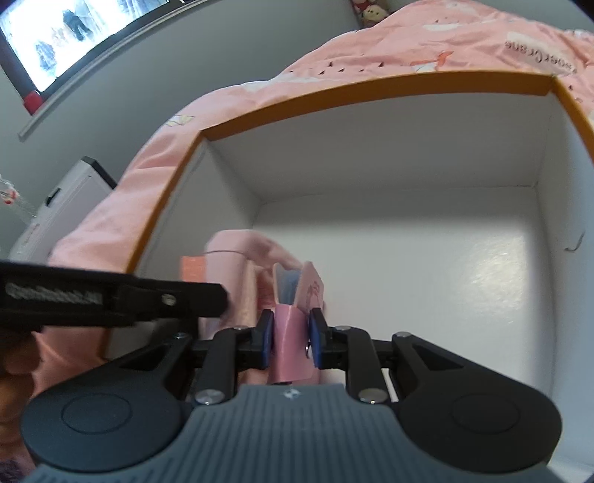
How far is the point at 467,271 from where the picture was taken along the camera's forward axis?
184mm

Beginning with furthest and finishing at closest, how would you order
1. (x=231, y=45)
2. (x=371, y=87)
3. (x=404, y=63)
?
(x=231, y=45)
(x=404, y=63)
(x=371, y=87)

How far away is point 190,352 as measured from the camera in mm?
85

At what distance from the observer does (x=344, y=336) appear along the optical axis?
9.9 centimetres

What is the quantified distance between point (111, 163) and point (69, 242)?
1.065 m

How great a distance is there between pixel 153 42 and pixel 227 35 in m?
0.403

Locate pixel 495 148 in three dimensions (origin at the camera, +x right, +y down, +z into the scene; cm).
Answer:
(15.7, -7.9, 16.4)

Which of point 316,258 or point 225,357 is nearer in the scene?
point 225,357

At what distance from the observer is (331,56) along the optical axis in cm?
53.0

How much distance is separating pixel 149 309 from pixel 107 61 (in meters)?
1.367

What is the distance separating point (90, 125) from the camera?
2.956ft

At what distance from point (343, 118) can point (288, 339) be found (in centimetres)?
15.9

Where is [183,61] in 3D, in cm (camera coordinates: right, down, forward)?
(-52.7, -91.6, 104.6)

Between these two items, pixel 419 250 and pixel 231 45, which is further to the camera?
pixel 231 45

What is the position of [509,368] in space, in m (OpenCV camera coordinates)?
(0.149, 0.080, 0.136)

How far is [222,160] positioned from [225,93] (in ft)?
0.618

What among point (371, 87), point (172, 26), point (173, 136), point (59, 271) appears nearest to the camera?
point (59, 271)

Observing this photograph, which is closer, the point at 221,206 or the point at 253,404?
the point at 253,404

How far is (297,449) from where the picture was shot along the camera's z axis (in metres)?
0.040

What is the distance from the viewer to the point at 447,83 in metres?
0.136

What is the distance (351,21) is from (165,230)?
7.238ft

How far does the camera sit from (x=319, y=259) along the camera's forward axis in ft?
0.822

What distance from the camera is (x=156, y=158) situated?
309 mm
